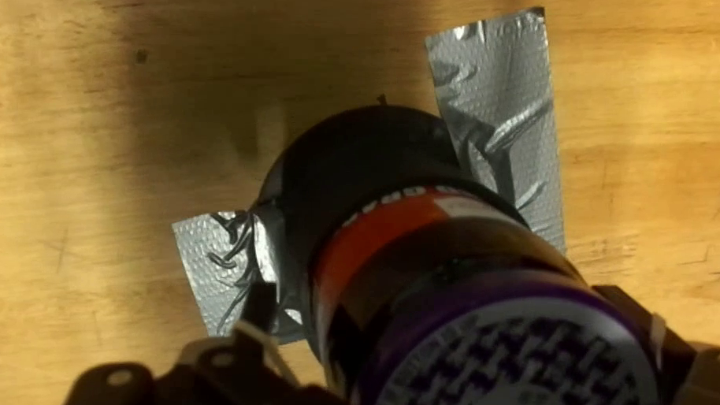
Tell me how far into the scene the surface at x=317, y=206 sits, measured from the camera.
19.9cm
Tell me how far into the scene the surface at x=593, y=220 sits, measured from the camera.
27.3cm
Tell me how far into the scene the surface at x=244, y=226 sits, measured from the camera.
23.9cm
